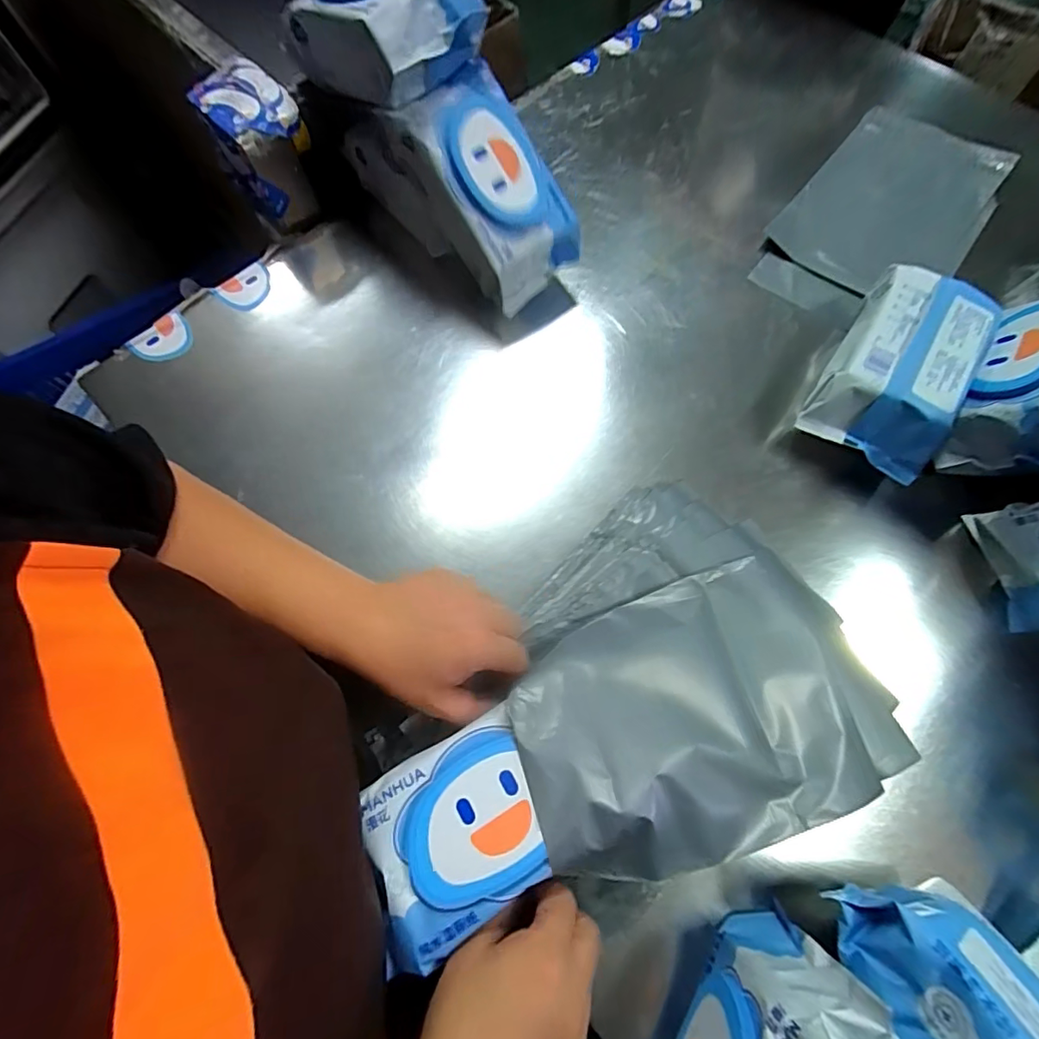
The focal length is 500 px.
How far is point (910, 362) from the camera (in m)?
0.419
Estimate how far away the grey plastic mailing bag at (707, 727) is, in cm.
33.5
